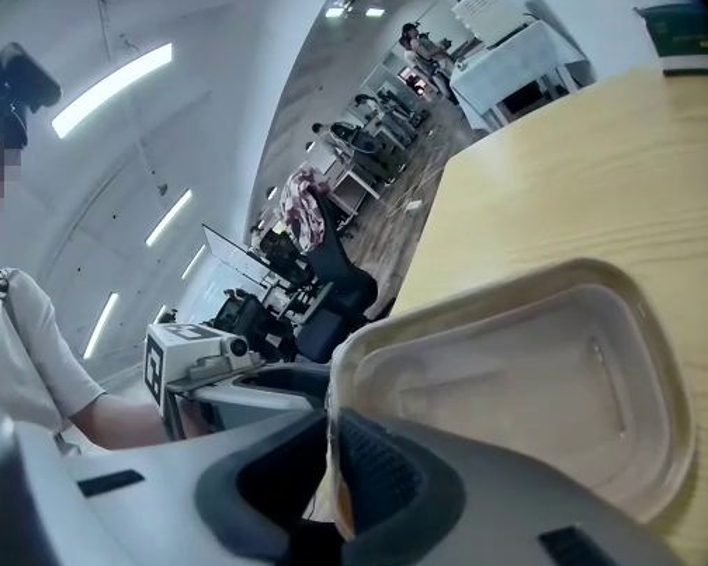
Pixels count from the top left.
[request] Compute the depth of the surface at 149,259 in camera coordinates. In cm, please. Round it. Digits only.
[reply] 306
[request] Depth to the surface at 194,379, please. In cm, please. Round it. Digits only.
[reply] 13
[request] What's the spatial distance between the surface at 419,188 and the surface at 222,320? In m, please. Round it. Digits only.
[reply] 2.47
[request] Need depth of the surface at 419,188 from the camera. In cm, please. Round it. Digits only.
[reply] 240
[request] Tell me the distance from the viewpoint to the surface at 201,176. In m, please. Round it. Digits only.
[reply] 3.32
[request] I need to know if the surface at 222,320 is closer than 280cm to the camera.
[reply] yes
